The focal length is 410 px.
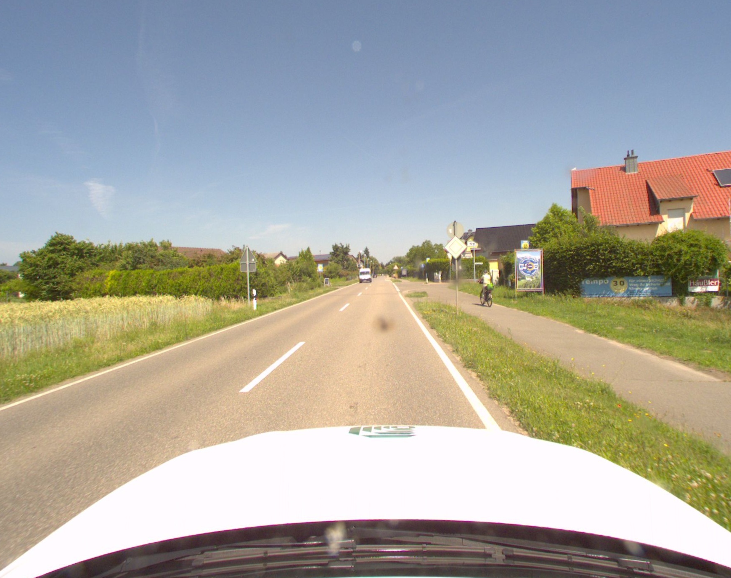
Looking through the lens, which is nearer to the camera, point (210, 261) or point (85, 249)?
point (210, 261)

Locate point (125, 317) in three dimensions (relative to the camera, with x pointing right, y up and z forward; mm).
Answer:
(-7145, -827, 12406)

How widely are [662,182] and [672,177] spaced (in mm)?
1081

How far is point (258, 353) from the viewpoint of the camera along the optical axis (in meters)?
8.20

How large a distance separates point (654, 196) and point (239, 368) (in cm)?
3201

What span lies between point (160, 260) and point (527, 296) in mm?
31989

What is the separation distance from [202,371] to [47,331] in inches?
222

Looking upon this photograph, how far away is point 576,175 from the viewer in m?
33.3

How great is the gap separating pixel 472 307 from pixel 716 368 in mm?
12036

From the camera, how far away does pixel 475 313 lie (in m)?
16.8

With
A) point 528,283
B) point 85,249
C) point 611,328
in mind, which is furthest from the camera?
point 85,249

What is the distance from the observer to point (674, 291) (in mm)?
18989

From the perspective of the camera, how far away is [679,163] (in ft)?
98.0

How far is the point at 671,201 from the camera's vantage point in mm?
26372

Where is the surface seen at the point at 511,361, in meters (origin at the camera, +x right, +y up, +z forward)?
(2.42, -1.18, 6.77)

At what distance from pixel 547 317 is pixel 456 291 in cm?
1572

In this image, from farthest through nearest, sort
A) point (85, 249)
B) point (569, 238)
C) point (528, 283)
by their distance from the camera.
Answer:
point (85, 249) > point (569, 238) > point (528, 283)

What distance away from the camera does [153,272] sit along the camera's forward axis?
36.0m

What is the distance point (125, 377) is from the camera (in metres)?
6.82

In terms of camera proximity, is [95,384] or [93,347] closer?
[95,384]

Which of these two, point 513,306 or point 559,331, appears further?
point 513,306

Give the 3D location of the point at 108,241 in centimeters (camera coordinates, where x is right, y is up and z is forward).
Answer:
(-2753, 502, 4424)

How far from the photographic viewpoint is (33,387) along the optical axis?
632cm
